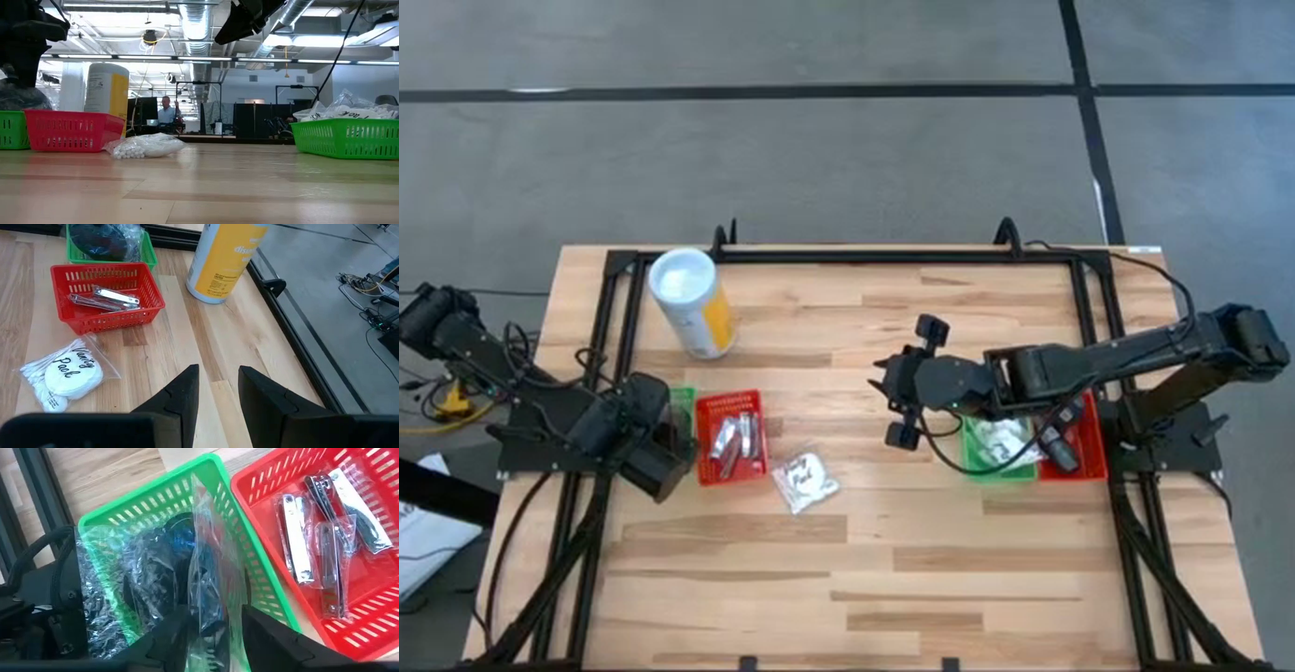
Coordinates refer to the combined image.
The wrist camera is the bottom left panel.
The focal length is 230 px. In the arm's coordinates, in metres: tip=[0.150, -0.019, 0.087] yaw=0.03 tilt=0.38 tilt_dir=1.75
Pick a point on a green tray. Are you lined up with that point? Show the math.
Green tray: at (147, 496)
Going straight down, the gripper lands at: (215, 600)
Gap right in the image ≈ -0.050 m
Gap up in the image ≈ 0.077 m
Image right, in the arm's axes = (cos(yaw), sin(yaw)) = (cos(0.03), sin(0.03)) = (1.000, 0.030)
Image up, in the arm's axes = (-sin(yaw), cos(yaw)) = (-0.030, 1.000)
Move = gap right × image right + gap up × image up = -0.050 × (1.000, 0.030) + 0.077 × (-0.030, 1.000) = (-0.052, 0.075) m
Target = tip + move = (0.150, -0.019) + (-0.052, 0.075) = (0.098, 0.056) m
Length of the move = √((-0.052)² + 0.075²) = 0.091 m
Lined up (within 0.02 m)? 0.091 ≥ 0.02, so no
